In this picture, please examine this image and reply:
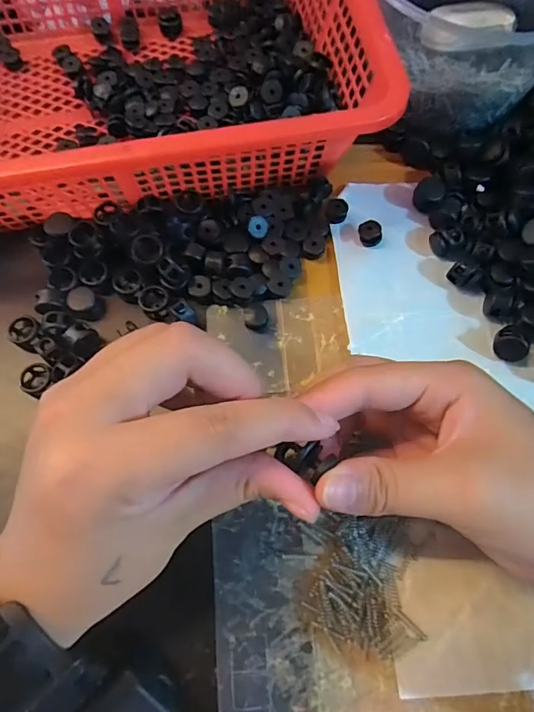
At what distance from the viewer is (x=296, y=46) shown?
0.980ft

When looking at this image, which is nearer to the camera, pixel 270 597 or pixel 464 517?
pixel 464 517

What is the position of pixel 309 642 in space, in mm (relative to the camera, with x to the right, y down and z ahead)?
(19, 128, 207)

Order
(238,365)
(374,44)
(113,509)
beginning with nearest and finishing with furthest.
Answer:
(113,509), (238,365), (374,44)

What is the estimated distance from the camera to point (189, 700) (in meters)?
0.201

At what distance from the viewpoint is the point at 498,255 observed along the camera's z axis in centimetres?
26.6

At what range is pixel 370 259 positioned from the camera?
27.5 centimetres

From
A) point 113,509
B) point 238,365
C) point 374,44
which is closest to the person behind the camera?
point 113,509

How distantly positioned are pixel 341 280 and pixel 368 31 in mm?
133

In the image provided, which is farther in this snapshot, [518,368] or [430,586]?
[518,368]

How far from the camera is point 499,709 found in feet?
0.650

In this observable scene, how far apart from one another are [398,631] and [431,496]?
0.091m

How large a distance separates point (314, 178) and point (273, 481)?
7.92 inches

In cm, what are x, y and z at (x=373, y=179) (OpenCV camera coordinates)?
(6.8, -11.3, 29.9)

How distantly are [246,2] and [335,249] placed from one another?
0.715 feet

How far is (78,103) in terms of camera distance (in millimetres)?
319

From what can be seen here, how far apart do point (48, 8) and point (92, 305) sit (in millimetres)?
240

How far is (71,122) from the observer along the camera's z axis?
31.2 cm

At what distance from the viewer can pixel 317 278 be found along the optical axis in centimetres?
27.5

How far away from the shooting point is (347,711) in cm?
19.8

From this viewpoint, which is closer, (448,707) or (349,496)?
(349,496)

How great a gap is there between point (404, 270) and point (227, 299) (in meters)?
0.106

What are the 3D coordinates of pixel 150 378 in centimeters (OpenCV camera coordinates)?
(-3.6, 0.7, 14.4)
